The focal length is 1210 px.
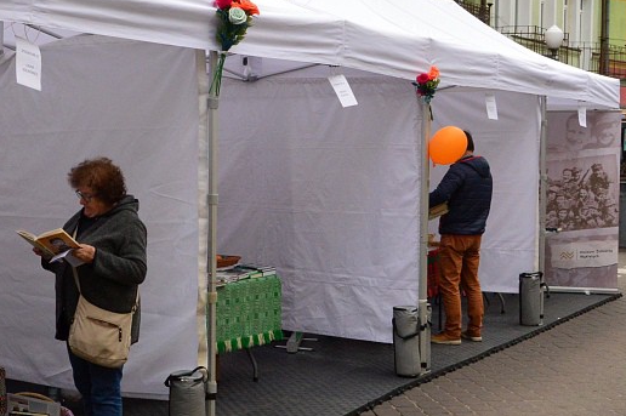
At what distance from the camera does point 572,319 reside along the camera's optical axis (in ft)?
42.0

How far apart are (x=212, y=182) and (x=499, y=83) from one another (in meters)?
4.43

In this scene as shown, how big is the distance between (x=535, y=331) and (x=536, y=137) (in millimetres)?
2003

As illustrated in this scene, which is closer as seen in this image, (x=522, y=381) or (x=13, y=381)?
(x=13, y=381)

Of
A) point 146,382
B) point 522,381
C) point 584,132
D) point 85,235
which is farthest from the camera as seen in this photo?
point 584,132

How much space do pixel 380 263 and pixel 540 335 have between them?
102 inches

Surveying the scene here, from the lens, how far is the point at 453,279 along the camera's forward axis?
10611 millimetres

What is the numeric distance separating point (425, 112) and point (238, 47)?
9.73 ft

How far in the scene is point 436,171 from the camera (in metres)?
12.6

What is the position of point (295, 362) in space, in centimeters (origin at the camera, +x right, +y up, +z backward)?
(-15, -120, -956)

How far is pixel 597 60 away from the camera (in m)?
37.6

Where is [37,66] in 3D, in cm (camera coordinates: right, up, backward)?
(-122, 63, -524)

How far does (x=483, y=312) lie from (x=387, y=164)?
254cm

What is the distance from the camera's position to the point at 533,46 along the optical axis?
32756 mm

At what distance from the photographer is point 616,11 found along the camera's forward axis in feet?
129

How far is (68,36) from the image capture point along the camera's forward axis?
742 centimetres

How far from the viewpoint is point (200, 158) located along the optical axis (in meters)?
6.65

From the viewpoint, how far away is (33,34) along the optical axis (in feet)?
24.6

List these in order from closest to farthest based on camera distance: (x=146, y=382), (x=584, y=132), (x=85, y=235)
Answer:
1. (x=85, y=235)
2. (x=146, y=382)
3. (x=584, y=132)

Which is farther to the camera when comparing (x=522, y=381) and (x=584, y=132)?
(x=584, y=132)

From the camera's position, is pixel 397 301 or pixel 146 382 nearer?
pixel 146 382

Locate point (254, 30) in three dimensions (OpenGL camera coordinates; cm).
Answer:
(-32, 97, -662)

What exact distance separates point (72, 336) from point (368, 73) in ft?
14.0
